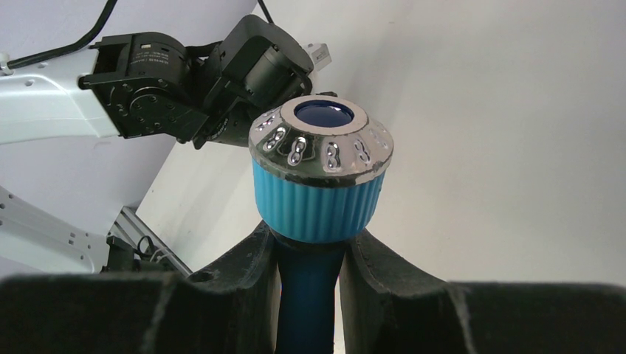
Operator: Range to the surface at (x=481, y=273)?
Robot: around 12 inches
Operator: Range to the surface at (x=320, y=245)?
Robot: around 4 inches
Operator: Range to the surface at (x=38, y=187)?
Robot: around 26 inches
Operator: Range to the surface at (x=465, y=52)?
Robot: around 17 inches
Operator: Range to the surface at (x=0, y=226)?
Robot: around 13 inches
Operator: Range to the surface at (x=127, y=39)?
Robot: around 10 inches
